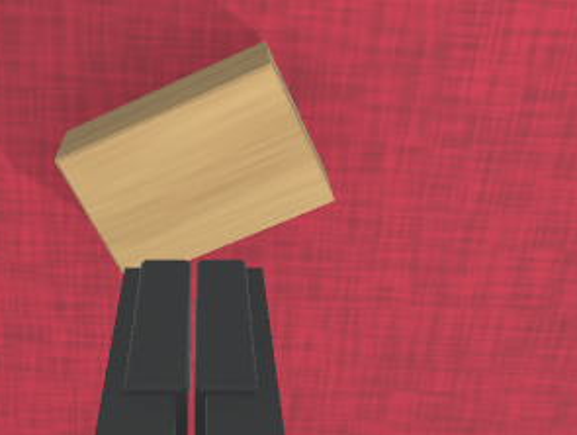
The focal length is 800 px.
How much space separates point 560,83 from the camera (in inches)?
7.32

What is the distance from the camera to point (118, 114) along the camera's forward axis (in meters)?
0.17

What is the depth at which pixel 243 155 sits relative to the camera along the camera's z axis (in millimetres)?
168

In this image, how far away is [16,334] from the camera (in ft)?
0.67

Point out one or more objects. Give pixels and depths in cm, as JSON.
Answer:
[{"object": "block", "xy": [196, 163], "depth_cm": 16.8}]

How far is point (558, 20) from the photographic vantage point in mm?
179

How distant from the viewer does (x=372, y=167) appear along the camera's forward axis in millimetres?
192

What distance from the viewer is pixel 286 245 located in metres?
0.20

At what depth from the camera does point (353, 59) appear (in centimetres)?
17.8
